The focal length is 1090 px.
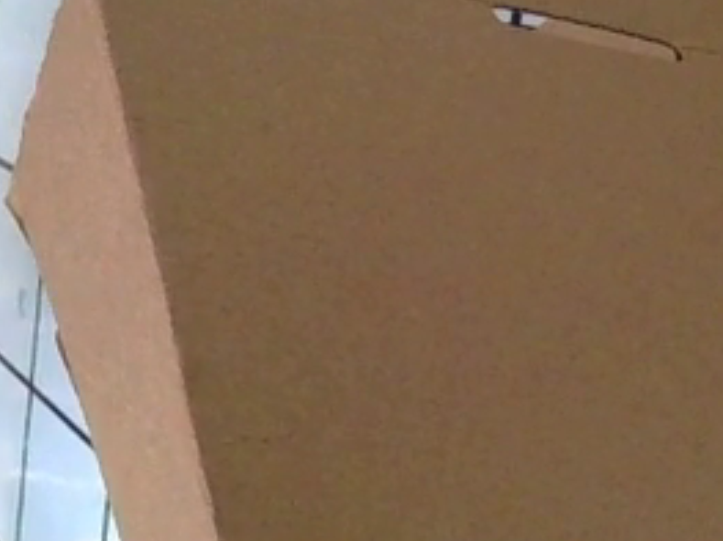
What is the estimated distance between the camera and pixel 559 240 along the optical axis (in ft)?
0.43

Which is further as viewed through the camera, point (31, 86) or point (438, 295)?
point (31, 86)

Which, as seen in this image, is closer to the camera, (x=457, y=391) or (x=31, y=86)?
(x=457, y=391)

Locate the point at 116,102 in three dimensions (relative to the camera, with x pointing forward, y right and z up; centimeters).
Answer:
(11.0, -2.4, 1.6)

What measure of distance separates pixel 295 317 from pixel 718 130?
0.09 m

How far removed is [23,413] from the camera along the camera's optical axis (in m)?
0.56

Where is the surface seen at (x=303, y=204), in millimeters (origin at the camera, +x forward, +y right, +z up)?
(113, -6, 7)

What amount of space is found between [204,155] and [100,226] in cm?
1.9

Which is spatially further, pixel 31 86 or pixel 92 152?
pixel 31 86

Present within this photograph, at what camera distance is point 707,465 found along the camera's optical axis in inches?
5.05

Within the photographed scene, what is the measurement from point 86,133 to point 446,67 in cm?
4.4

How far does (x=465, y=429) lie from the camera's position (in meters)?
0.11

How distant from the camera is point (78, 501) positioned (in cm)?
50.3

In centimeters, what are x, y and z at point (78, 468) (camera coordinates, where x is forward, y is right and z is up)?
(50.2, -12.9, -9.1)

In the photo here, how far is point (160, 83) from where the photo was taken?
0.11 meters

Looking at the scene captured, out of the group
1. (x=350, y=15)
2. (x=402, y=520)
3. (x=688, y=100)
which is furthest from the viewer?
(x=688, y=100)

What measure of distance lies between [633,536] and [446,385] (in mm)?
27

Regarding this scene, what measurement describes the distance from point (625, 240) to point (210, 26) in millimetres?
58

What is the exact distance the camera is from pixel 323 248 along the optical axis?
0.11m

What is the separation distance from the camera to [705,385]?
0.13m

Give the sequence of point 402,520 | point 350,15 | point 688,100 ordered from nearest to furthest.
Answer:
point 402,520
point 350,15
point 688,100

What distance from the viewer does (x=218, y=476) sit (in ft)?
0.31

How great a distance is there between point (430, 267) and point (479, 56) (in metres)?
0.04
